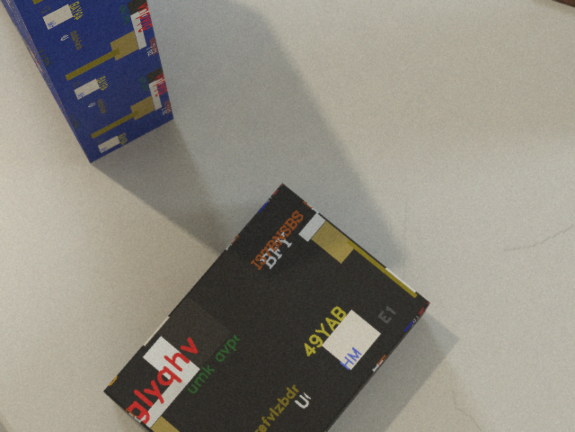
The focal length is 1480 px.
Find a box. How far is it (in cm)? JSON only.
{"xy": [271, 331], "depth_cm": 47.8}
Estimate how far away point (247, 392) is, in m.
0.474
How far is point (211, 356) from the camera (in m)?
0.476
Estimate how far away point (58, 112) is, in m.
0.521
